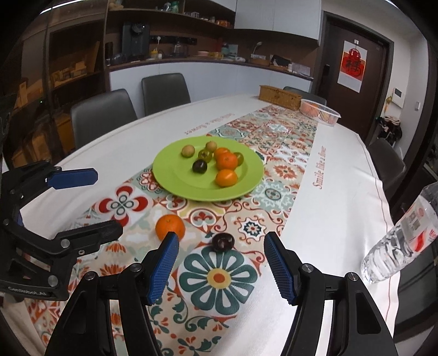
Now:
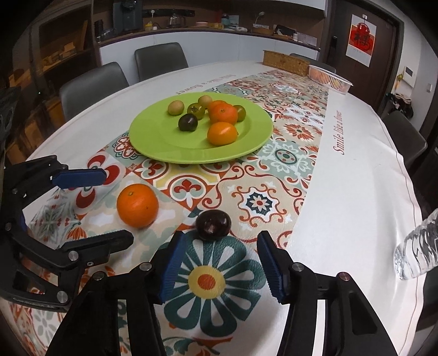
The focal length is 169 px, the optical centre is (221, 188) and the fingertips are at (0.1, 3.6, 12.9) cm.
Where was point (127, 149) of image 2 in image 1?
[151, 184]
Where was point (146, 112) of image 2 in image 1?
[164, 153]
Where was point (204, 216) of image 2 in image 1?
[217, 237]
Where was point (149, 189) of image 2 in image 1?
[179, 218]
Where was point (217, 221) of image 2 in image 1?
[226, 239]
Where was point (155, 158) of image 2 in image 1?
[177, 194]
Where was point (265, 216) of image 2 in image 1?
[256, 237]
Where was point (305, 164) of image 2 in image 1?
[287, 199]
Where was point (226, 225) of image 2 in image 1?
[231, 242]
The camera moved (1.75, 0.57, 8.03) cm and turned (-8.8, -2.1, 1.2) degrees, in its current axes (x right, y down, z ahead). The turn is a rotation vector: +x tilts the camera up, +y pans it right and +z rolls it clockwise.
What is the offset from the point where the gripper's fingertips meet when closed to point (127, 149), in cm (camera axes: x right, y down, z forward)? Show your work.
Match in image 1: (151, 184)
Lens distortion: too large to triangulate
Estimated depth: about 21.6 cm
Right of the camera: about -13.9 cm
Down from the camera: about -5.7 cm
Offset = (right, down, depth) - fingertips = (-13.9, -5.7, 21.6) - (0.1, 3.6, 12.9) = (-14.0, -9.3, 8.7) cm
Between the fingers? no
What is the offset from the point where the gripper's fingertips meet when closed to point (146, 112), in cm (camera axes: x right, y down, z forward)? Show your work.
Match in image 1: (164, 153)
Lens distortion: too large to triangulate
Estimated depth: about 25.2 cm
Right of the camera: about -13.1 cm
Down from the camera: about -13.2 cm
Offset = (right, down, depth) - fingertips = (-13.1, -13.2, 25.2) - (0.1, 3.6, 12.9) = (-13.2, -16.8, 12.3) cm
Between the fingers? no
